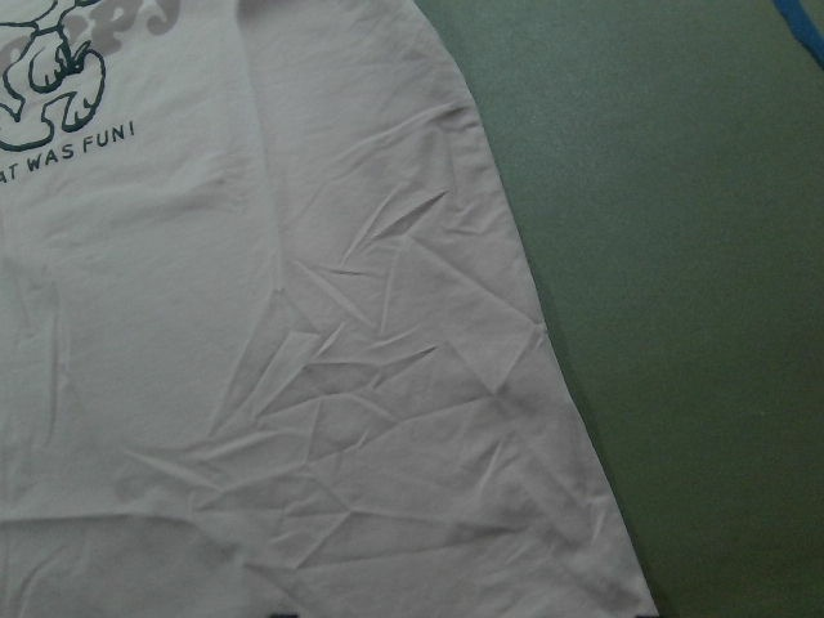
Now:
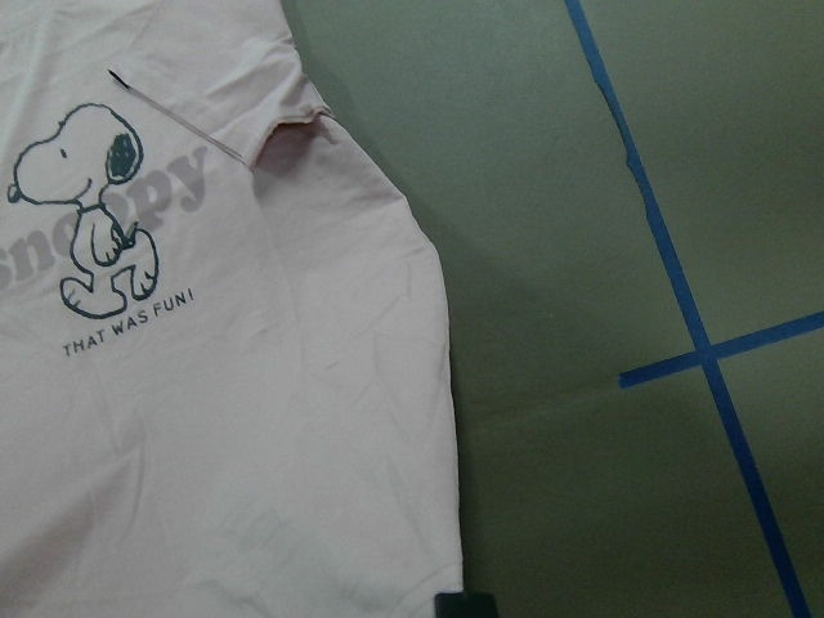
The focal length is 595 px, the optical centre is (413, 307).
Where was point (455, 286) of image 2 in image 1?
[576, 359]
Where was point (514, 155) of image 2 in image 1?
[665, 150]
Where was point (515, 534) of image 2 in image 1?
out of view
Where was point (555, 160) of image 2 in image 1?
[736, 156]
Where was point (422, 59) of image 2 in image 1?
[513, 27]
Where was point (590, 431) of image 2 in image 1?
out of view
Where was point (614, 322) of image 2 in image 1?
out of view
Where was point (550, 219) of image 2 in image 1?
[737, 248]
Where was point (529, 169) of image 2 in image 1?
[693, 171]
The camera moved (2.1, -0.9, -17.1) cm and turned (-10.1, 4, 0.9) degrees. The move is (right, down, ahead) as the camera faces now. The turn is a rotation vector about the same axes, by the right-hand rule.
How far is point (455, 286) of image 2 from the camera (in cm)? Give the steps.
Match in image 1: (576, 359)
Lens distortion: small
Without the rotation = (576, 359) rotated by (10.1, -4, -0.9) degrees = (532, 252)
Disparity in x = 532 − 455 = 77 px
Pixels from centre = 532 − 413 = 119 px
Depth = (focal length × move right − pixels from centre × move ahead) / disparity = (595 × 2.1 − 119 × (-17.1)) / 77 = (1249.5 − (-2034.9)) / 77 = 3284.4 / 77 = 42.7 cm
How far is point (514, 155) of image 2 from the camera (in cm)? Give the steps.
Match in image 1: (665, 150)
Lens distortion: small
Without the rotation = (665, 150) rotated by (10.1, -4, -0.9) degrees = (628, 33)
Disparity in y = 33 − 155 = -122 px
Pixels from centre = 33 − 307 = -274 px
Depth = (focal length × move down − pixels from centre × move ahead) / disparity = (595 × (-0.9) − (-274) × (-17.1)) / (-122) = (-535.5 − 4685.4) / (-122) = -5220.9 / (-122) = 42.8 cm
